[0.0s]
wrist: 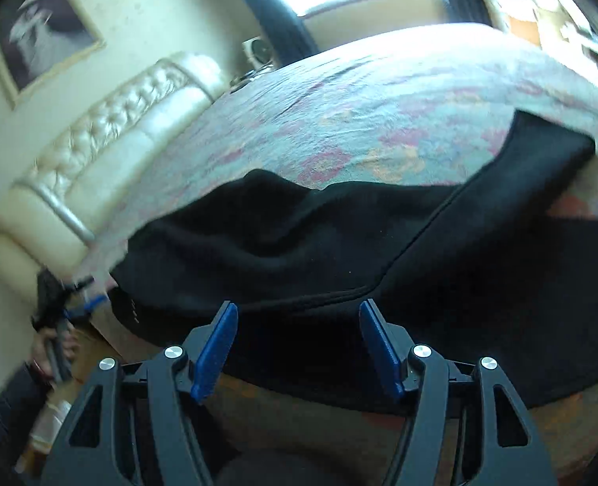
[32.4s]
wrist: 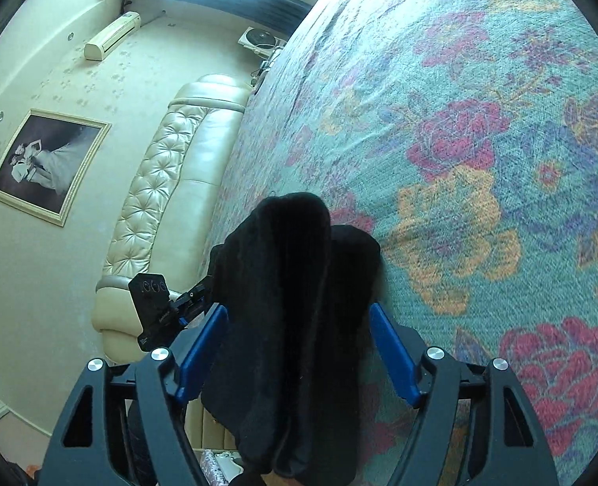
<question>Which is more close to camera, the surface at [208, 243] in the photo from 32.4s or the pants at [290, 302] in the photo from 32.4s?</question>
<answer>pants at [290, 302] in the photo from 32.4s</answer>
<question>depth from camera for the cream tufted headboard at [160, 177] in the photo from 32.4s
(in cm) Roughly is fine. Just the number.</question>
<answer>121</answer>
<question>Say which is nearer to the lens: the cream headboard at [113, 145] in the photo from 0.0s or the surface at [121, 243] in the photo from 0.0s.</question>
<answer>surface at [121, 243] in the photo from 0.0s</answer>
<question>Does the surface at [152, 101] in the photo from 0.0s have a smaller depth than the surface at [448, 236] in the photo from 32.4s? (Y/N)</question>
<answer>N</answer>
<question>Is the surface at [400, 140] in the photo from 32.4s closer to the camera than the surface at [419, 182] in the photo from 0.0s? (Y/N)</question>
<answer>Y</answer>
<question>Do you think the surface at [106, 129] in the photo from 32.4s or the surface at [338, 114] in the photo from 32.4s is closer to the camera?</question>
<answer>surface at [338, 114] in the photo from 32.4s</answer>
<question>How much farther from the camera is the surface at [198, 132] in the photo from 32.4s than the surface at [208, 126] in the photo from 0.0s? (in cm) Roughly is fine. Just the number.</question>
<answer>25</answer>
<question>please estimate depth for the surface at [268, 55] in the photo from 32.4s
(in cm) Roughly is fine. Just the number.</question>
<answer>186</answer>
